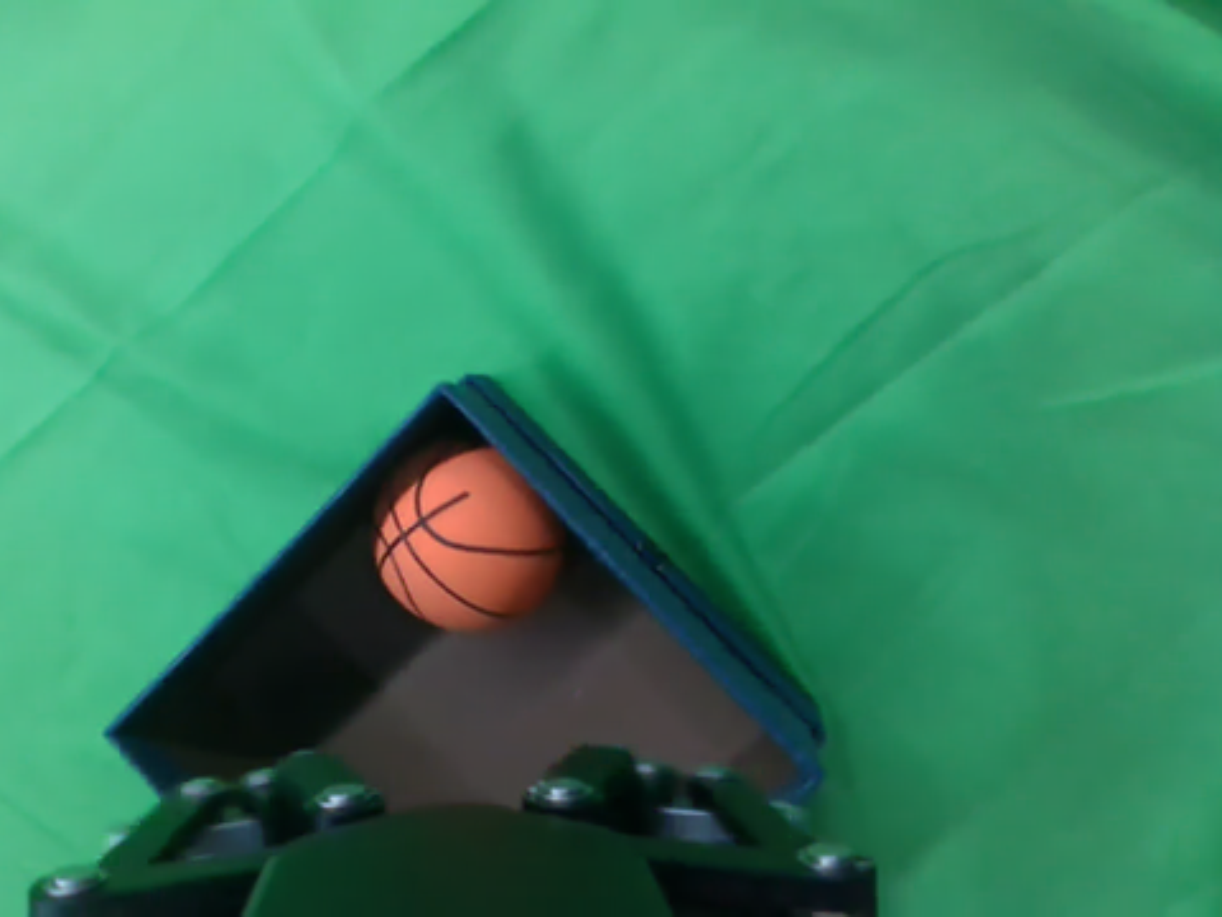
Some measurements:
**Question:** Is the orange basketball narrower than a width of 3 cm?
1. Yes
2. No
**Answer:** 2

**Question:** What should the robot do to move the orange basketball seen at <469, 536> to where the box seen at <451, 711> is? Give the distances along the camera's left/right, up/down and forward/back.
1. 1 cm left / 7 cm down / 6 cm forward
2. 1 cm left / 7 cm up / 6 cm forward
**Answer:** 1

